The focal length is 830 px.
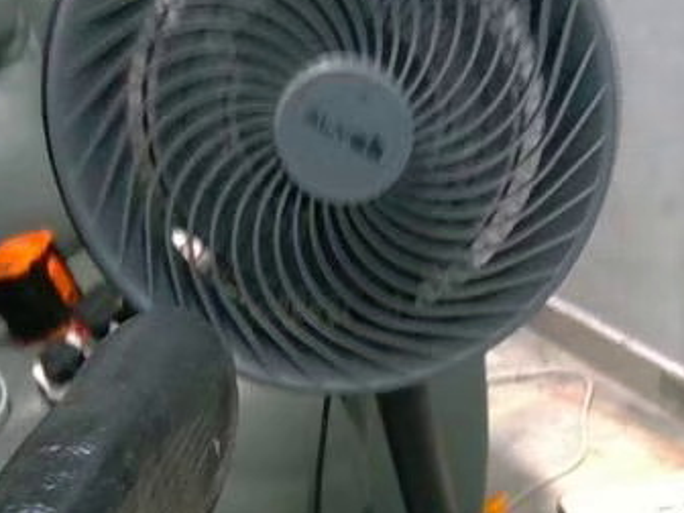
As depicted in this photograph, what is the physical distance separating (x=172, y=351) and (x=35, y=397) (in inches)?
29.91

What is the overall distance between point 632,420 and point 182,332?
3.579 feet

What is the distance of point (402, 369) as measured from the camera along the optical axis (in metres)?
0.400

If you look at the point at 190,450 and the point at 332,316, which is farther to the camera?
the point at 332,316

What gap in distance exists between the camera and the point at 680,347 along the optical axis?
1.028 m

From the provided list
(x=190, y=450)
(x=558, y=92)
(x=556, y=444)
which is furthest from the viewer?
(x=556, y=444)

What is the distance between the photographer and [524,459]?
106.5 cm

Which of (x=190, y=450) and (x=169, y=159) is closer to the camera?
(x=190, y=450)

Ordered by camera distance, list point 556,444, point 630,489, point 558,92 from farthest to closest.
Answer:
point 556,444, point 630,489, point 558,92

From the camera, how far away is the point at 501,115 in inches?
14.88

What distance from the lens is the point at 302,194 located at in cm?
38.6

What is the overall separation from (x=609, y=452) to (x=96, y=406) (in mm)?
1062

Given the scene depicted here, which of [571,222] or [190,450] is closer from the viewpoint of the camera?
[190,450]

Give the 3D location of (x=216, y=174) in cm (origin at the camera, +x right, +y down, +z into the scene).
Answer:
(-5.6, -3.7, 39.4)

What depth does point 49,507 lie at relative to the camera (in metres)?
0.064

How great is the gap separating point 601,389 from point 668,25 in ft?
1.700

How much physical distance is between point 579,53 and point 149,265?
0.709 ft

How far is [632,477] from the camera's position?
99.9 cm

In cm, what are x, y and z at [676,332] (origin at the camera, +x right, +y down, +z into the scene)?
(43.3, 9.9, 102.6)

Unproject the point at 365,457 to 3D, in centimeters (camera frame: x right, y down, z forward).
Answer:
(2.1, 18.1, 73.4)

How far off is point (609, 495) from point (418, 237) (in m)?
0.510

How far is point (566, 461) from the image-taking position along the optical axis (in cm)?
104.6

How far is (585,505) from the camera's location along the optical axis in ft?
2.530
